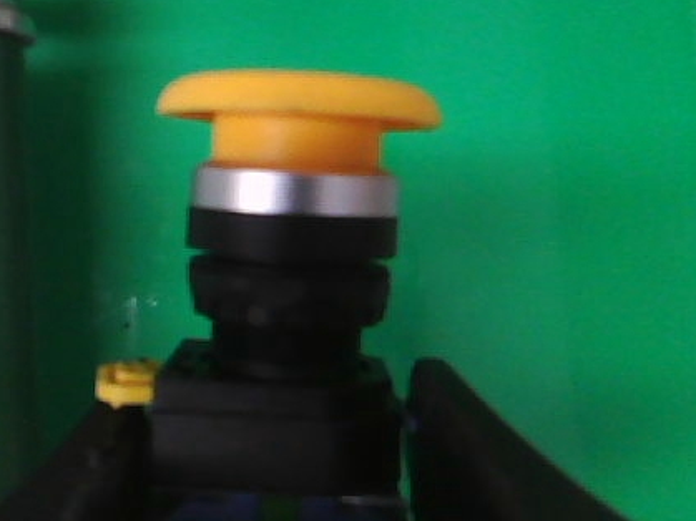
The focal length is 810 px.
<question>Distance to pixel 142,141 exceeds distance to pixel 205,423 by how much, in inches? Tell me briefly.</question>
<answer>Around 4.9 inches deeper.</answer>
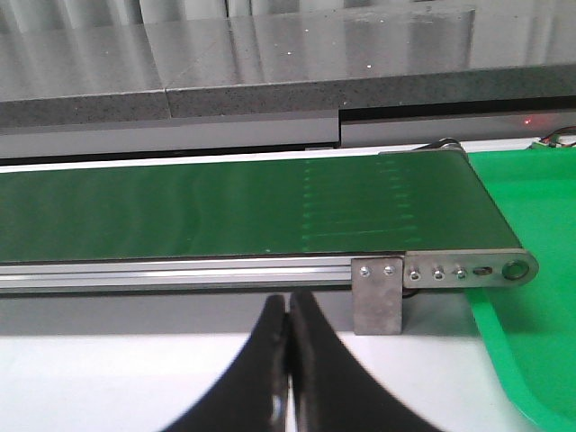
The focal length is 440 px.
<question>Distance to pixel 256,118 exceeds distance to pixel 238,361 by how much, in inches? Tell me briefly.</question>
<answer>Around 19.4 inches deeper.</answer>
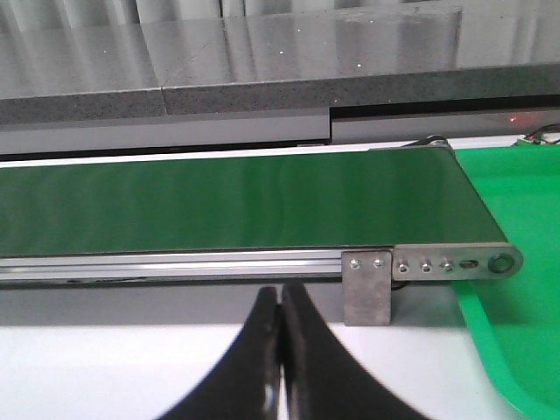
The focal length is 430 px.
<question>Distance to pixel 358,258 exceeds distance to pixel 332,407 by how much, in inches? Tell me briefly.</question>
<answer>Around 8.8 inches deeper.</answer>
